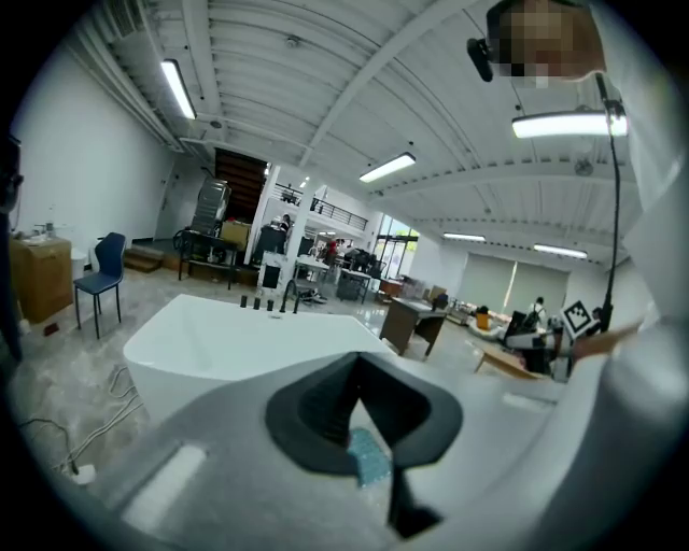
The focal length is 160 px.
(1) Looking at this photo, what's the depth of pixel column 391, row 157?
[A] 280 cm [B] 493 cm
Solution: A
(2) Quick one: pixel column 233, row 161 nearer the lens than pixel column 387, row 251?
[A] No [B] Yes
Solution: B
(3) Please report the distance between the lens and pixel column 488, row 213.
[A] 738 cm [B] 348 cm [C] 1569 cm [D] 164 cm
Solution: B
(4) depth of pixel column 257, row 312
[A] 132 cm [B] 70 cm
Solution: A
(5) Could you estimate how far pixel column 389, row 314 is from the camera?
[A] 73 cm [B] 138 cm [C] 261 cm
Solution: C
(6) Would you say pixel column 412, row 355 lies more than 500 cm from where the camera is?
[A] No [B] Yes
Solution: A
(7) Compute the norm of the vector from pixel column 412, row 355 to pixel column 233, row 161.
[A] 922 cm [B] 651 cm
Solution: B
(8) how far pixel column 389, row 314 from pixel column 257, row 312
[A] 198 cm [B] 110 cm
Solution: A
